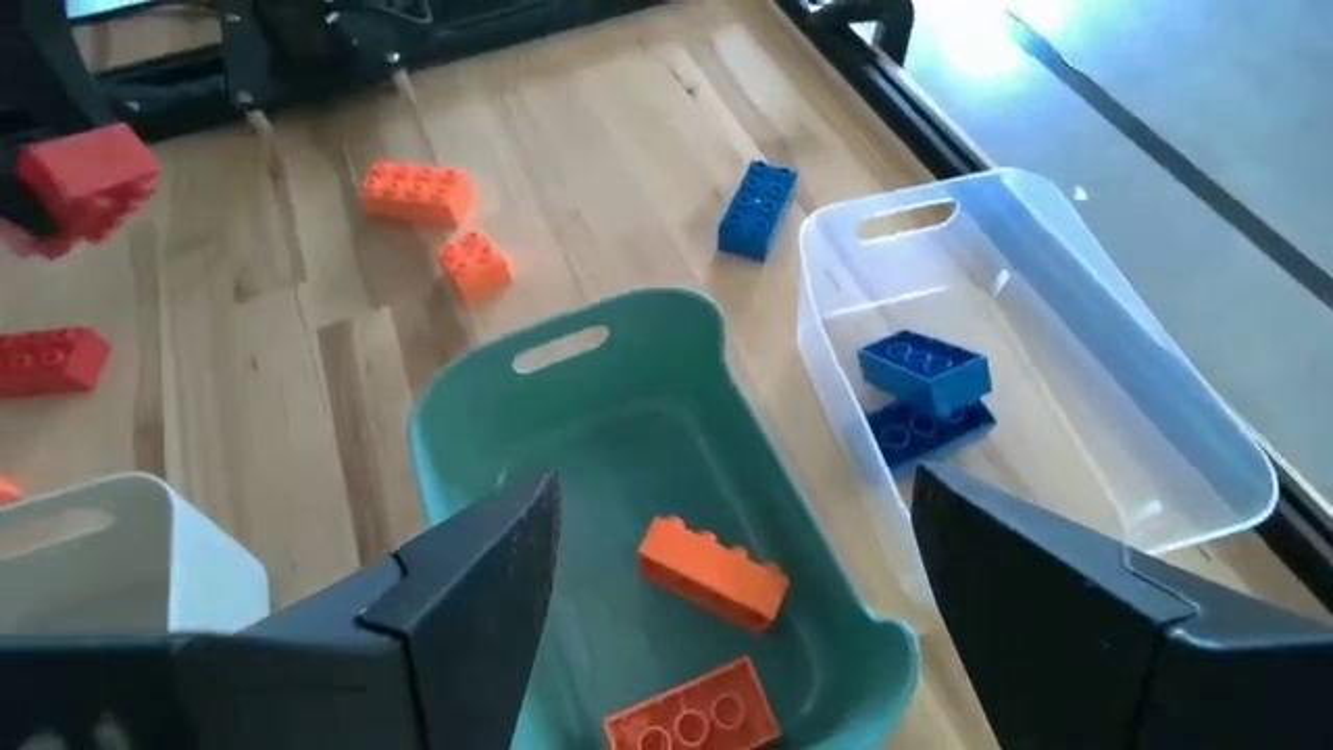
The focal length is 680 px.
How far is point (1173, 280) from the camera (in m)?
1.493
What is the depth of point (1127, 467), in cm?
35.0
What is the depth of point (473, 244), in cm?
40.5
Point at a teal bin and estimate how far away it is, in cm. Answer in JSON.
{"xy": [632, 417], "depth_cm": 36.3}
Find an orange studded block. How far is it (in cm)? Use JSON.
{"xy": [711, 571], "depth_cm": 29.4}
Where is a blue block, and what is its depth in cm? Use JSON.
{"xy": [761, 198], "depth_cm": 42.7}
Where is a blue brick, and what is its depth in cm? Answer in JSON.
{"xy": [919, 436], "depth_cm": 33.5}
